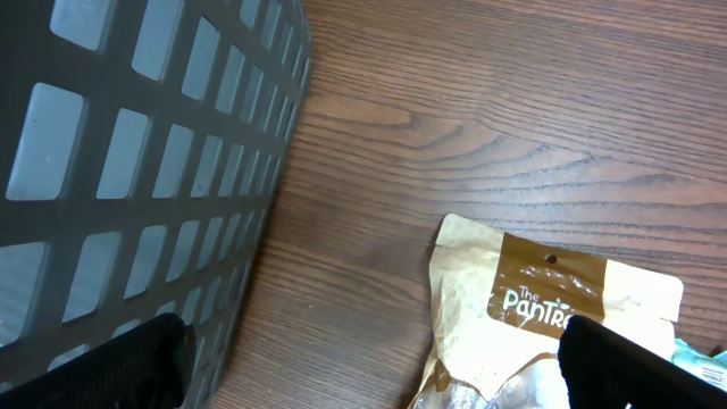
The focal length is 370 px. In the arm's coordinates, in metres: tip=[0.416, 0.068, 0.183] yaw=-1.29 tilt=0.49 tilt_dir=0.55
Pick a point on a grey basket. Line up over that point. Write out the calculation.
Grey basket: at (155, 85)
Spot straight below the gripper: (397, 254)
Gap right in the image ~ -0.067 m
Gap up in the image ~ 0.070 m
Image right, in the arm's axes = (cos(yaw), sin(yaw)) = (cos(-1.29), sin(-1.29)) = (0.277, -0.961)
Image up, in the arm's axes = (-sin(yaw), cos(yaw)) = (0.961, 0.277)
Move = gap right * image right + gap up * image up = -0.067 * (0.277, -0.961) + 0.070 * (0.961, 0.277) = (0.049, 0.084) m
Target = tip + move = (0.416, 0.068) + (0.049, 0.084) = (0.465, 0.152) m
Length of the move = sqrt(0.049**2 + 0.084**2) = 0.097 m
Already lined up (within 0.02 m)? 0.097 >= 0.02, so no
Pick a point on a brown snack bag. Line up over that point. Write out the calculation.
Brown snack bag: at (514, 284)
Spot straight below the gripper: (397, 254)
Gap right in the image ~ 0.078 m
Gap up in the image ~ -0.015 m
Image right, in the arm's axes = (cos(yaw), sin(yaw)) = (cos(-1.29), sin(-1.29)) = (0.277, -0.961)
Image up, in the arm's axes = (-sin(yaw), cos(yaw)) = (0.961, 0.277)
Move = gap right * image right + gap up * image up = 0.078 * (0.277, -0.961) + (-0.015) * (0.961, 0.277) = (0.007, -0.079) m
Target = tip + move = (0.416, 0.068) + (0.007, -0.079) = (0.423, -0.011) m
Length of the move = sqrt(0.007**2 + (-0.079)**2) = 0.079 m
Already lined up (within 0.02 m)? 0.079 >= 0.02, so no
